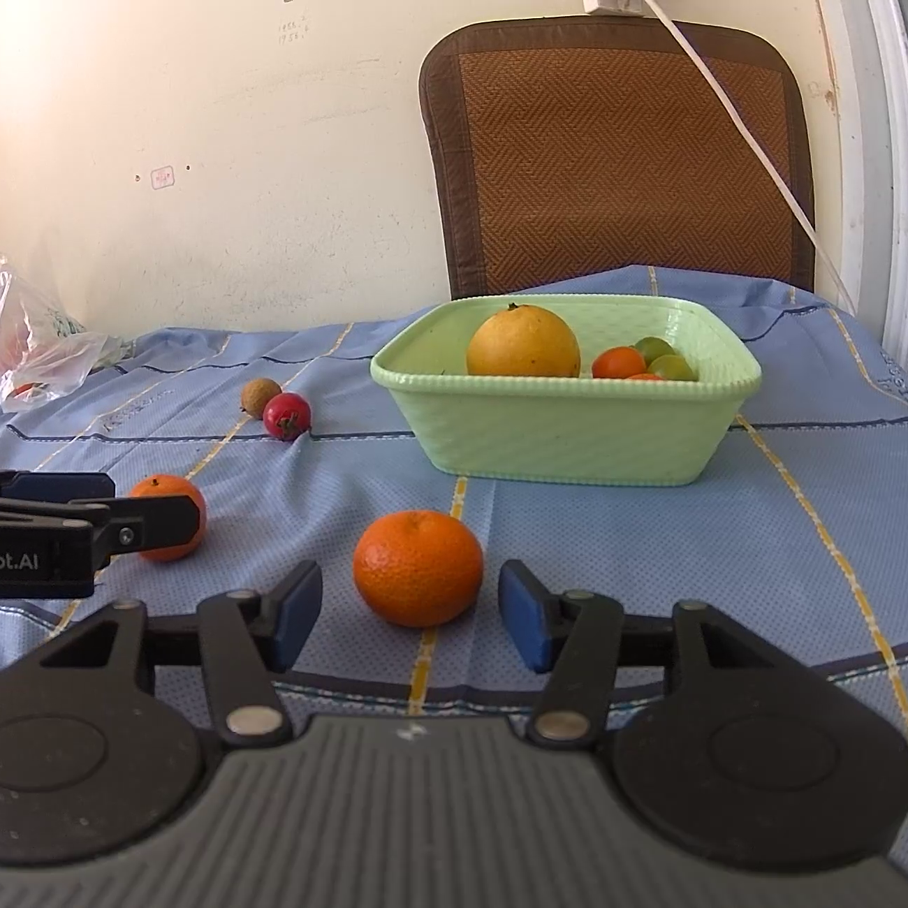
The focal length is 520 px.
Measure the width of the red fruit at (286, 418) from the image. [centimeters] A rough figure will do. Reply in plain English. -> Around 3 cm across.
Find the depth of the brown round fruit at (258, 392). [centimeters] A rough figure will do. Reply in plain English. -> Around 32 cm.
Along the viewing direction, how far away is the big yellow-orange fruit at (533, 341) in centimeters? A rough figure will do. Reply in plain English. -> That's 26 cm.
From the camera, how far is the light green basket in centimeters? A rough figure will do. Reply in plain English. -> Maybe 20 cm.
